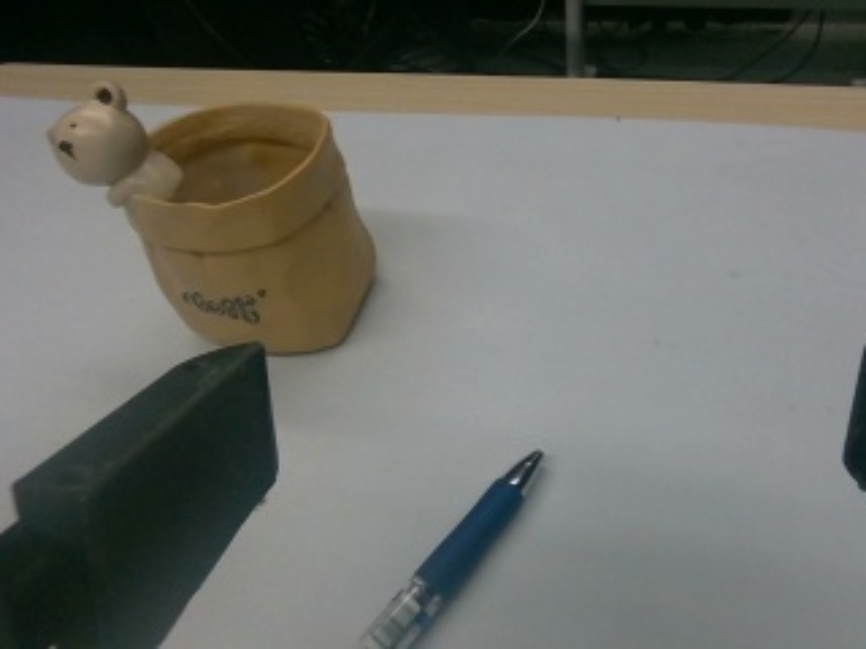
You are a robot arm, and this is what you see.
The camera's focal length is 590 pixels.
Query: Who is nearer to the camera, the pen or the glossy tan bear cup?
Result: the pen
Query: Would a 20 cm slot accommodate the glossy tan bear cup widthwise? (Y/N)
Result: Y
Query: Could you work out the distance between the pen seen at [445, 569] and the glossy tan bear cup seen at [258, 239]? (in centimetres)
Result: 12.1 cm
